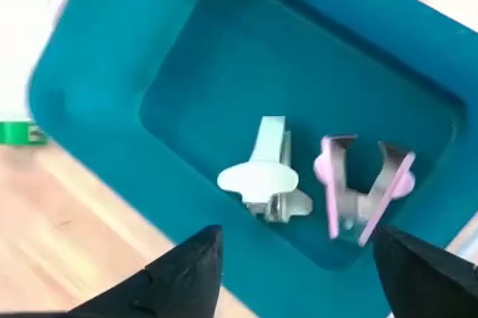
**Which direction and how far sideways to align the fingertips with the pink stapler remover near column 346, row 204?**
right: 26 mm

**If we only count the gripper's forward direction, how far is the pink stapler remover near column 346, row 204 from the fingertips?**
56 mm

